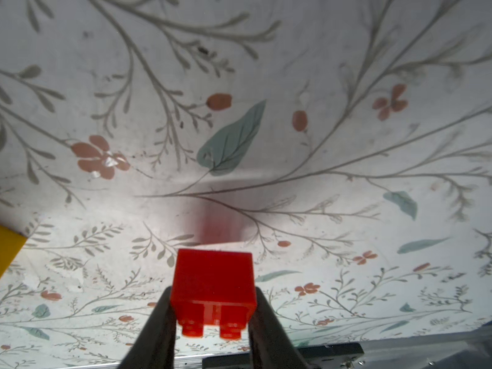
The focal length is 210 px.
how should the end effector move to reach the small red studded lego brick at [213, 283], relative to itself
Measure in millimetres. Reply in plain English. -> 1 millimeter left, 16 millimeters up and 5 millimeters back in the gripper frame.
